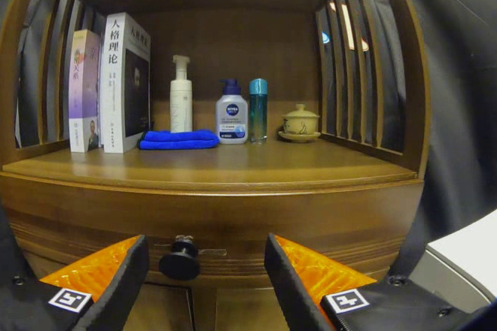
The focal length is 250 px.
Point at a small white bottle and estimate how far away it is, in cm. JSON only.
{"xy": [181, 88], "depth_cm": 45.8}
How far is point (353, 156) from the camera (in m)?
0.327
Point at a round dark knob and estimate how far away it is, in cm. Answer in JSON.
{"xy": [178, 262], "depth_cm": 18.4}
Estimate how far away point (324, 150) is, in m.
0.386
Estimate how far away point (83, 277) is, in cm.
8.5
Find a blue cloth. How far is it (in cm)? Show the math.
Location: (158, 138)
Opposite edges: (141, 141), (217, 138)
Apparent size = sqrt((217 - 141)^2 + (141 - 138)^2) = 76 px
Actual size ≈ 13.1 cm
Distance = focal length * actual size / apparent size = 250 * 13.1 / 76 = 43.1 cm
